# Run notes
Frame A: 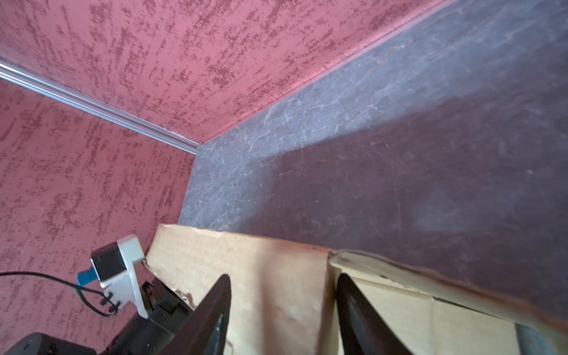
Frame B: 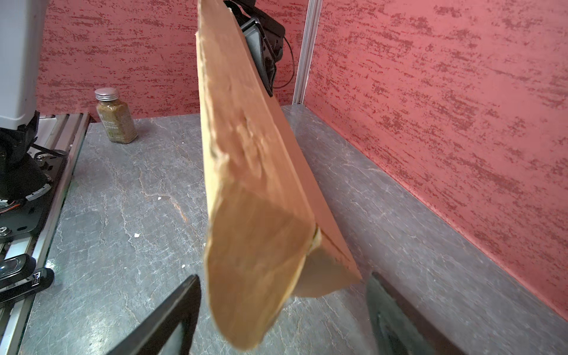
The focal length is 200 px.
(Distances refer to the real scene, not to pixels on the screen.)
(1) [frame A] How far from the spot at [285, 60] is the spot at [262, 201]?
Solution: approximately 252 mm
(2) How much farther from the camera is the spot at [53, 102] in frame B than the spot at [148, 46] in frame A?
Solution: 156 mm
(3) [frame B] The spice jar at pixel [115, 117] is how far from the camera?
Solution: approximately 462 mm
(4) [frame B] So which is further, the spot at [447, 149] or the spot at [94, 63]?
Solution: the spot at [94, 63]
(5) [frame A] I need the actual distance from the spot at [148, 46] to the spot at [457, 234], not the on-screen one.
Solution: approximately 539 mm
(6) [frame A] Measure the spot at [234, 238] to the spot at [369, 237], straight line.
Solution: approximately 157 mm
